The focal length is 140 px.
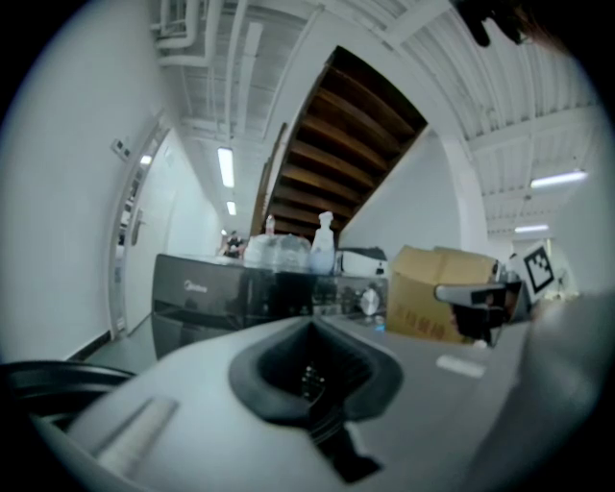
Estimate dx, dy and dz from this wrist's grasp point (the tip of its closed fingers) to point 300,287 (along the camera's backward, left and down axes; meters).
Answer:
(-0.172, 0.024, 0.030)

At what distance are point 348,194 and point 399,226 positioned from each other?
751 mm

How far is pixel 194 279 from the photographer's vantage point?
22.4 centimetres

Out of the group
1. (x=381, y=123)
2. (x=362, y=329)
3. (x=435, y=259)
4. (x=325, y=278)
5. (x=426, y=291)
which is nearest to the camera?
(x=362, y=329)

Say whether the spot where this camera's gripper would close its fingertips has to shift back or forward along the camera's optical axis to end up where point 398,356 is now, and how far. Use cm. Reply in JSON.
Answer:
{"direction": "back", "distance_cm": 6.6}

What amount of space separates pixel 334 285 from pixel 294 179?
1455mm

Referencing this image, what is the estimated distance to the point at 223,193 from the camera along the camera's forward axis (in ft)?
11.102

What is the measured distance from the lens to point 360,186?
1776 millimetres

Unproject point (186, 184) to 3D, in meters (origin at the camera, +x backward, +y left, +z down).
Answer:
(-1.745, 1.876, -0.962)

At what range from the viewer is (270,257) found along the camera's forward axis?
3.690 ft

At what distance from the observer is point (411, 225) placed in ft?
4.528

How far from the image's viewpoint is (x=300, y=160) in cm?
141.6

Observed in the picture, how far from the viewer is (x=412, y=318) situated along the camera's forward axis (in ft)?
2.197

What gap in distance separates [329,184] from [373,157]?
61.4 centimetres

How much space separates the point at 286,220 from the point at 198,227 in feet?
6.962

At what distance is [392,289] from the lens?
2.731ft

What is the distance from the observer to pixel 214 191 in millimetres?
3182

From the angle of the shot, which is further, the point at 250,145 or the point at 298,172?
the point at 250,145

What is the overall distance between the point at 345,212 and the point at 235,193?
9.420ft

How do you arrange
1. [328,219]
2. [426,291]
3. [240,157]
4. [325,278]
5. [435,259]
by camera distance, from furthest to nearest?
[240,157] > [435,259] > [426,291] > [328,219] > [325,278]

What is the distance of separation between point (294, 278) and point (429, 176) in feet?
5.918

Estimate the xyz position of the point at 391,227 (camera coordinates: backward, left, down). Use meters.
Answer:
(-1.617, -1.016, -0.231)

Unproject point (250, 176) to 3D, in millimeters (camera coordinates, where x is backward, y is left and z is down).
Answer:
(-2650, 1175, -1418)

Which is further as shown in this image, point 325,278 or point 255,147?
point 255,147

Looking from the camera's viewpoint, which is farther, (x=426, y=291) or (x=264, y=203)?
(x=264, y=203)

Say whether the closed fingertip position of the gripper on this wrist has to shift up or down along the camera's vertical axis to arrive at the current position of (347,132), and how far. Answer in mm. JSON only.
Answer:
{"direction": "up", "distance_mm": 1247}

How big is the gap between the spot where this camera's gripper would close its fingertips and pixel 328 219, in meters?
0.337
